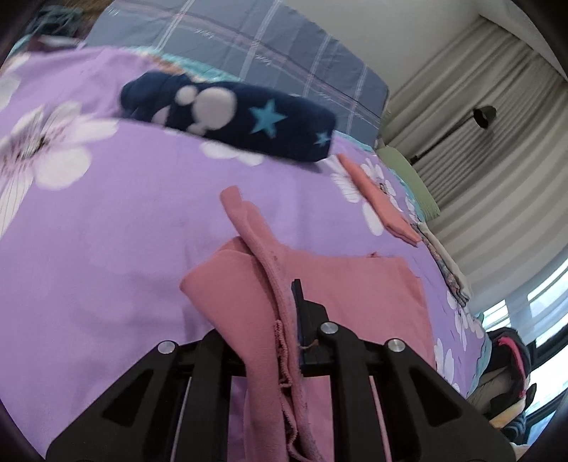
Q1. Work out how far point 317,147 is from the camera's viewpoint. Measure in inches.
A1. From the viewpoint of this photo, point 317,147 is 13.4 in away.

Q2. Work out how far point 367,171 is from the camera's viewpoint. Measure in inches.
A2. From the viewpoint of this photo, point 367,171 is 27.6 in away.

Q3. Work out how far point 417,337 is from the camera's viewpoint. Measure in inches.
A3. From the viewpoint of this photo, point 417,337 is 10.9 in away.

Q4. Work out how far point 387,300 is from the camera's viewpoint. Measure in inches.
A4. From the viewpoint of this photo, point 387,300 is 11.1 in away.

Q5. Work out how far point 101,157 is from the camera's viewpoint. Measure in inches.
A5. From the viewpoint of this photo, point 101,157 is 6.0 in away.

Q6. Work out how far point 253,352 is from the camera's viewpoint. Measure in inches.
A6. From the viewpoint of this photo, point 253,352 is 2.8 in away.

